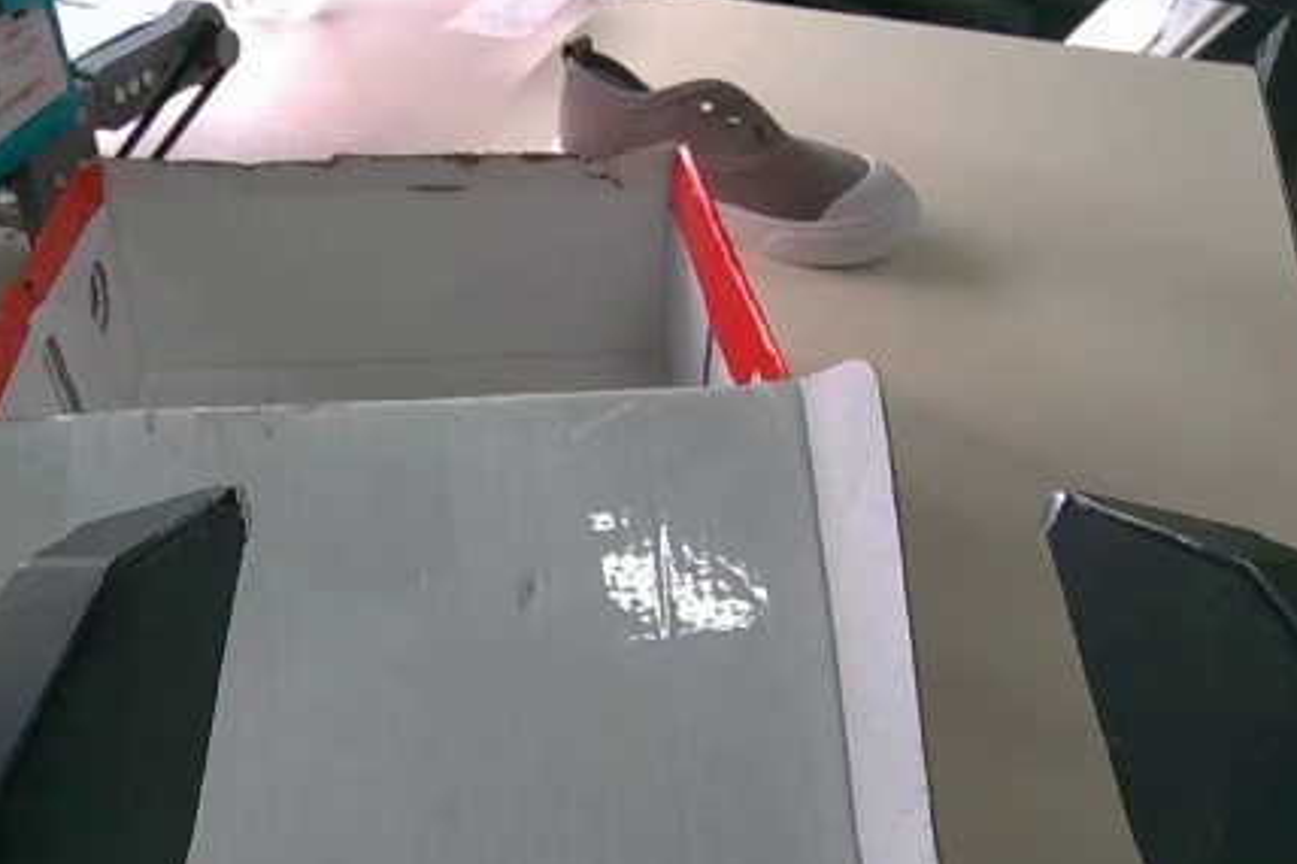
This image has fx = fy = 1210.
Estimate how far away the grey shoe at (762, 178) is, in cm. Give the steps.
True span ≈ 15.5 cm
Edges: (567, 77), (895, 248)
Span in pixels = √((895 − 567)² + (248 − 77)²) = 370 px
Depth = focal length × true span / span in pixels = 1210 × 15.5 / 370 = 50.7 cm
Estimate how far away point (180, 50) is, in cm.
50.8
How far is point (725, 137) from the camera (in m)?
0.48
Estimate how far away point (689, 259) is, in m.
0.37
